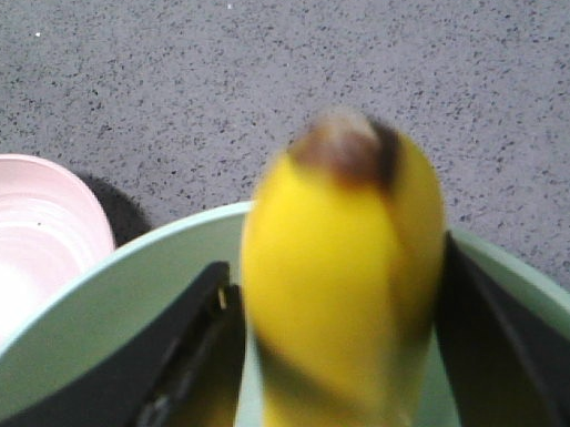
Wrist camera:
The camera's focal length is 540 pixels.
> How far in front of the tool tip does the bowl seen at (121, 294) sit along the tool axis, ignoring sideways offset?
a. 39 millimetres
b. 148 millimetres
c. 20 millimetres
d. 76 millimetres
a
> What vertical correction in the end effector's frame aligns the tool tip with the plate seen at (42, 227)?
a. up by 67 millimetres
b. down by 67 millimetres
b
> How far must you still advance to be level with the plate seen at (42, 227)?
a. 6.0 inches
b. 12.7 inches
a
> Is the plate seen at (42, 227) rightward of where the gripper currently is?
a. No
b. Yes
a
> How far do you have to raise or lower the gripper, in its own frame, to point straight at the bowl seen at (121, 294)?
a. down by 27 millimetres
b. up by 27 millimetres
a
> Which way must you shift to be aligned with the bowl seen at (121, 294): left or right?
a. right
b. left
b
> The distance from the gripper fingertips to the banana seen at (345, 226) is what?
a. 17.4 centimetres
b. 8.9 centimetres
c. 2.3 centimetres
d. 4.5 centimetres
c
